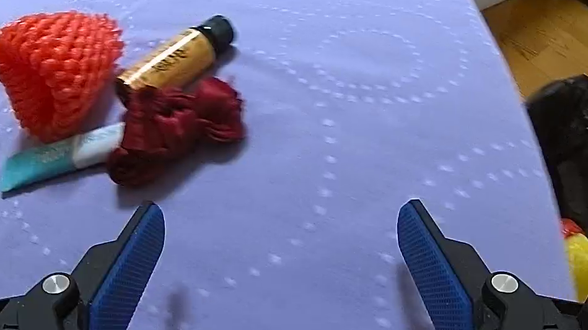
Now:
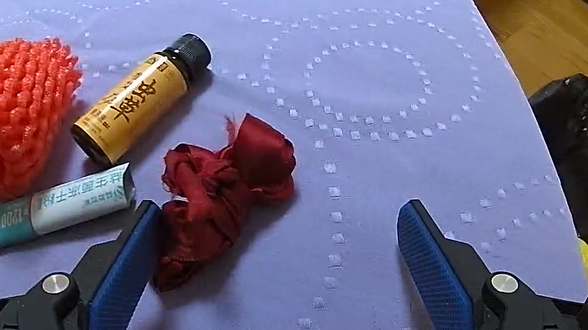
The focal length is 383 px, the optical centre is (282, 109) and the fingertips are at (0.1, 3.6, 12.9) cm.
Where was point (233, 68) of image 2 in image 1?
[254, 45]
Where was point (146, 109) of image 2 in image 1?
[179, 70]
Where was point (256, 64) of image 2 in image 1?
[274, 42]
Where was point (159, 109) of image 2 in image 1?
[189, 72]
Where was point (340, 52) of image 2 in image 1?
[347, 36]
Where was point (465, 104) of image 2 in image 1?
[452, 79]
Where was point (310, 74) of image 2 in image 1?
[319, 52]
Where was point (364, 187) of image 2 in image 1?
[355, 139]
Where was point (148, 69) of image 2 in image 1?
[183, 39]
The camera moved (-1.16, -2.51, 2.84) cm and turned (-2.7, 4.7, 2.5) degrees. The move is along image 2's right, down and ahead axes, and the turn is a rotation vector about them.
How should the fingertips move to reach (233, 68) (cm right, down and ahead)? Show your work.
Same point in image 1: (254, 45)
Lens distortion: small
Without the rotation = (254, 45) rotated by (2.7, -4.7, -2.5) degrees = (219, 28)
Shift in y = 28 - 68 = -40 px
Pixels from centre = 28 - 109 = -81 px
Depth = (focal length * move down - pixels from centre * move ahead) / shift = (383 * (-2.51) - (-81) * 2.84) / (-40) = (-961.33 - (-230.04)) / (-40) = -731.29 / (-40) = 18.3 cm
Right of the camera = (x - centre x) * depth / focal length = (233 - 282) * 18.3 / 383 = -2.3 cm
Down from the camera = (y - centre y) * depth / focal length = (68 - 109) * 18.3 / 383 = -2.0 cm
From the fingertips = (right, down, depth) - fingertips = (-2.3, -2.0, 18.3) - (0.1, 3.6, 12.9) = (-2.4, -5.6, 5.4) cm
If I closed now, would that point be between the fingertips? no
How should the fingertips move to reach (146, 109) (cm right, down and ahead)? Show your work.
Same point in image 1: (179, 70)
Lens distortion: small
Without the rotation = (179, 70) rotated by (2.7, -4.7, -2.5) degrees = (142, 56)
Shift in y = 56 - 109 = -53 px
Pixels from centre = 56 - 109 = -53 px
Depth = (focal length * move down - pixels from centre * move ahead) / shift = (383 * (-2.51) - (-53) * 2.84) / (-53) = (-961.33 - (-150.52)) / (-53) = -810.81 / (-53) = 15.3 cm
Right of the camera: about -5.7 cm
Down from the camera: about 0.0 cm
From the fingertips = (right, down, depth) - fingertips = (-5.7, 0.0, 15.3) - (0.1, 3.6, 12.9) = (-5.8, -3.6, 2.4) cm
If I closed now, would that point be between the fingertips? no
